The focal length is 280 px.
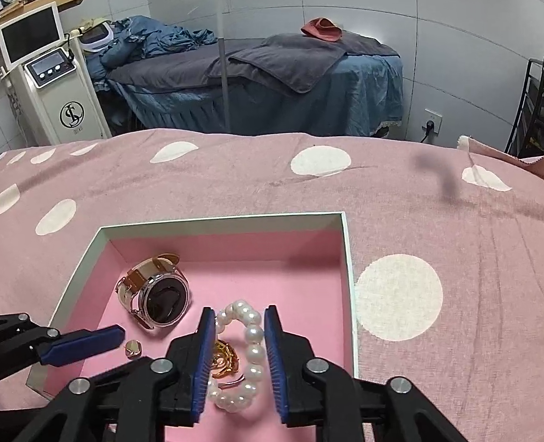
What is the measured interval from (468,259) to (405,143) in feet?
0.624

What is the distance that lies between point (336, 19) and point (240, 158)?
119.4cm

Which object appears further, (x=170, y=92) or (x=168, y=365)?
(x=170, y=92)

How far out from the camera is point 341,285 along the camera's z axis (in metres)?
0.186

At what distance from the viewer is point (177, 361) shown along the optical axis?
7.7cm

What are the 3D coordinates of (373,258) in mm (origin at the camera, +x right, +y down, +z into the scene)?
(78, 27, 201)

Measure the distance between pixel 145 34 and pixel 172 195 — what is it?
5.506ft

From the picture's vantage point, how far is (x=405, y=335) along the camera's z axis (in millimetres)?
153

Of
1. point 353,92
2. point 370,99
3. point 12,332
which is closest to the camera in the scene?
point 12,332

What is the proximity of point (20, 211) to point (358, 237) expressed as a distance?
0.486m

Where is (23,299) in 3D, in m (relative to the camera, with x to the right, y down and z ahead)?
(-0.261, 0.079, 0.193)

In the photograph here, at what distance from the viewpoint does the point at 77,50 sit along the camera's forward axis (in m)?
0.890

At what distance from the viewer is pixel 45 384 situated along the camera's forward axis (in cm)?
11.2

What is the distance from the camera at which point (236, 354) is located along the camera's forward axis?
0.161 metres

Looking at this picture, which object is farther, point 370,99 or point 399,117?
point 399,117

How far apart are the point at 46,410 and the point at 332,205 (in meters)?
0.244

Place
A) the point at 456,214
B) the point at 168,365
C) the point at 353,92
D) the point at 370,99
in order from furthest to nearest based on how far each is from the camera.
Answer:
1. the point at 370,99
2. the point at 353,92
3. the point at 456,214
4. the point at 168,365

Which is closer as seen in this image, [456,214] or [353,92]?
[456,214]

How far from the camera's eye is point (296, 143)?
35.0 cm

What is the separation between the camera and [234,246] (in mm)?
205

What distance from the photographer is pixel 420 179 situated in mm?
256

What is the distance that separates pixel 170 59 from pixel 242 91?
0.755 metres

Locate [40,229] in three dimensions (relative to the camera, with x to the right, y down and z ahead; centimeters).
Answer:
(-30.8, 0.4, 27.4)
